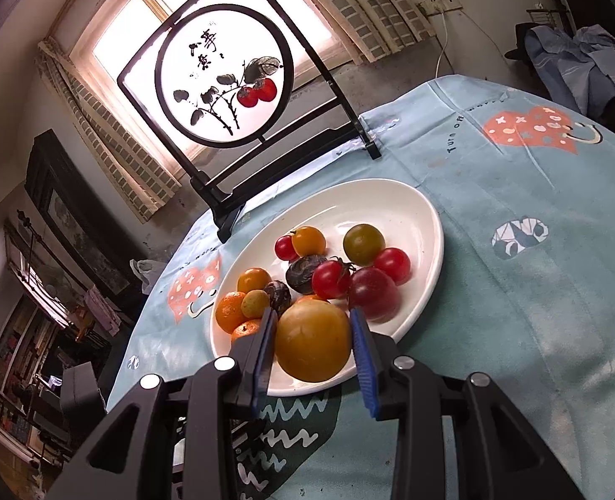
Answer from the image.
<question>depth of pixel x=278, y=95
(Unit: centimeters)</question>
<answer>around 39.6 centimeters</answer>
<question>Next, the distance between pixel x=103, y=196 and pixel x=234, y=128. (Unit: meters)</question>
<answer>around 1.434 meters</answer>
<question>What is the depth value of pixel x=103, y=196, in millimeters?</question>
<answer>around 1263 millimeters</answer>
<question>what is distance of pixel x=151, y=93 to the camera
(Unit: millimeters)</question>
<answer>around 420 millimeters</answer>
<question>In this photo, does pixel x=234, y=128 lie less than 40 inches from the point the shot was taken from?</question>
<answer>yes</answer>
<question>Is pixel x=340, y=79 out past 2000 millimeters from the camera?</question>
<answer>no</answer>
